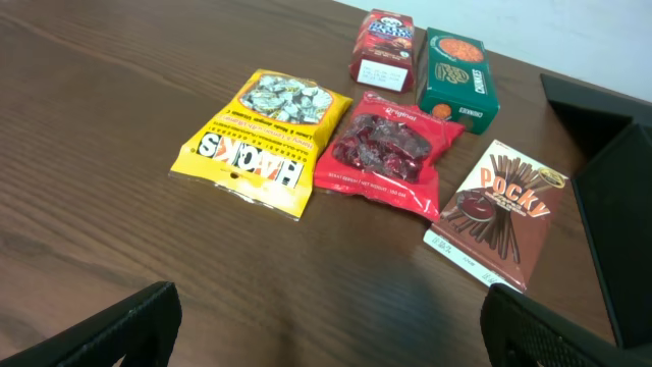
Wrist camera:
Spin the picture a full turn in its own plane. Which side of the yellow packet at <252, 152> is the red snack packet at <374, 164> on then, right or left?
right

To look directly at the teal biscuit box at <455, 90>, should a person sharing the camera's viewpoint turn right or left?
right

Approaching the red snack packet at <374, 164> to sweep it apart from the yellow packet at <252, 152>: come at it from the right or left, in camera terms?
left

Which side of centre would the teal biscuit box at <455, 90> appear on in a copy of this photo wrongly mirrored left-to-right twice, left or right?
right

